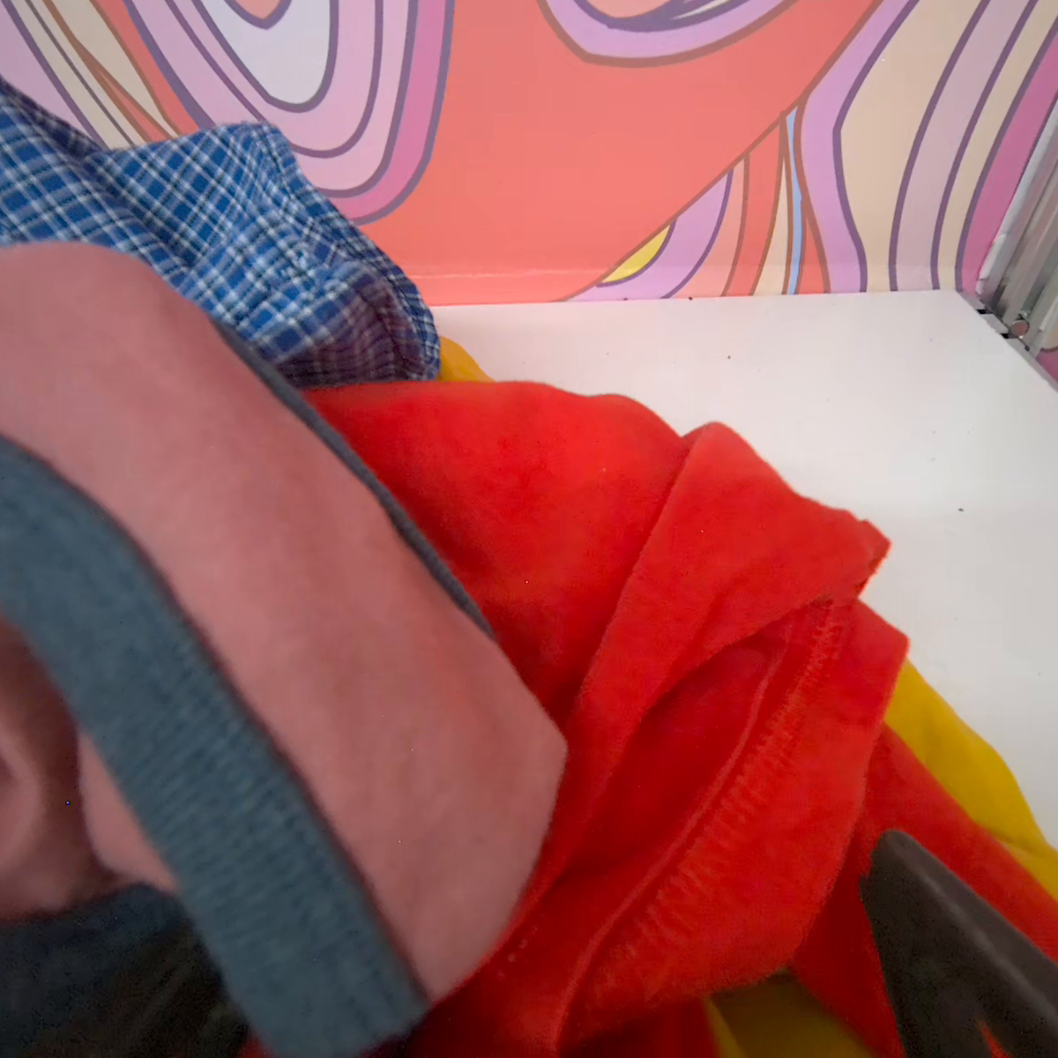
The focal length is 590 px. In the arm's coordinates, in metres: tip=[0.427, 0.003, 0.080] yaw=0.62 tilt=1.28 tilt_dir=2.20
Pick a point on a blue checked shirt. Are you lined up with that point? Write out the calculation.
Blue checked shirt: pixel (201, 231)
Spot straight below the gripper: (576, 975)
Offset right in the picture ≈ -0.092 m
Offset up in the picture ≈ 0.124 m
Picture right, in the arm's axes = (cos(yaw), sin(yaw)) = (cos(0.62), sin(0.62)) = (0.814, 0.581)
Picture up, in the arm's axes = (-sin(yaw), cos(yaw)) = (-0.581, 0.814)
Move = offset right · picture right + offset up · picture up = -0.092 · (0.814, 0.581) + 0.124 · (-0.581, 0.814) = (-0.147, 0.047) m
Target = tip + move = (0.427, 0.003) + (-0.147, 0.047) = (0.280, 0.050) m
Distance to move = √((-0.147)² + 0.047²) = 0.154 m
Lined up (within 0.02 m)? 0.154 ≥ 0.02, so no
